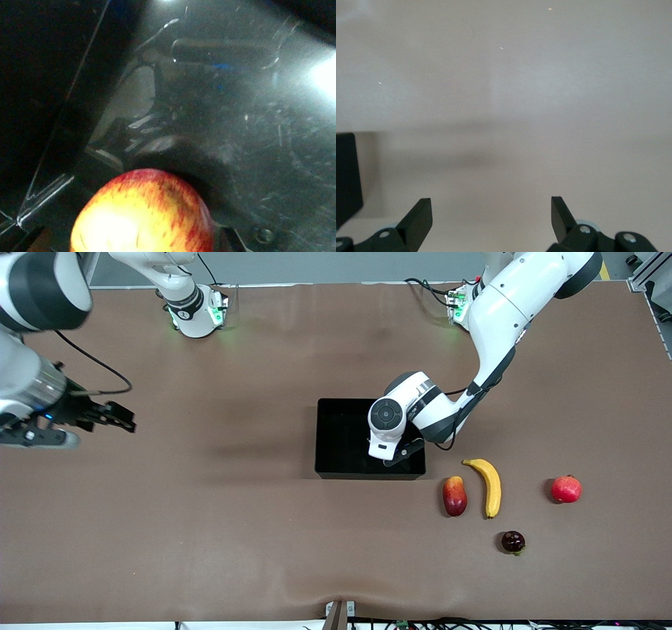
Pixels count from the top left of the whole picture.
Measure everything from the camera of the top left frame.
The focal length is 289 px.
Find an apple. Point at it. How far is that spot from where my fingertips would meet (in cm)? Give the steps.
Where the fingertips would meet: at (134, 243), depth ≈ 16.4 cm
Apple: at (142, 244), depth ≈ 12.1 cm
Forward = object depth − fingertip depth = 12.1 − 16.4 = -4.3 cm
Right of the fingertips ≈ 0.6 cm
Down from the fingertips ≈ -1.6 cm
Straight-line distance = √(forward² + right² + down²) = √((-4.3)² + 0.6² + (-1.6)²) = 4.6 cm
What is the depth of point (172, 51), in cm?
16.0
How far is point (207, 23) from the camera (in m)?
0.15
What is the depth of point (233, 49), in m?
0.15
